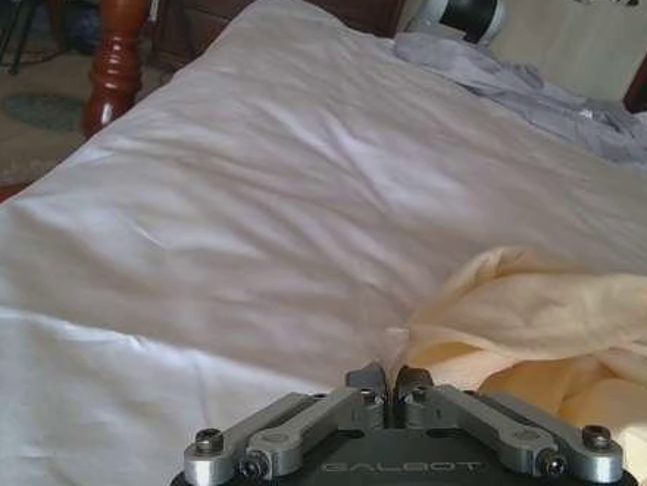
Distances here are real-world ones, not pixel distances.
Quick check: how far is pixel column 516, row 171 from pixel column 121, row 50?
approximately 84.6cm
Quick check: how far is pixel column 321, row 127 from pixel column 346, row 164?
approximately 6.6cm
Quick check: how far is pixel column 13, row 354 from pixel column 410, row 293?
approximately 23.1cm
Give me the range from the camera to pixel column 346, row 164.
approximately 56.6cm
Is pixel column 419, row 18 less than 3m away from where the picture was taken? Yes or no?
yes
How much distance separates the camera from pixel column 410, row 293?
approximately 37.9cm
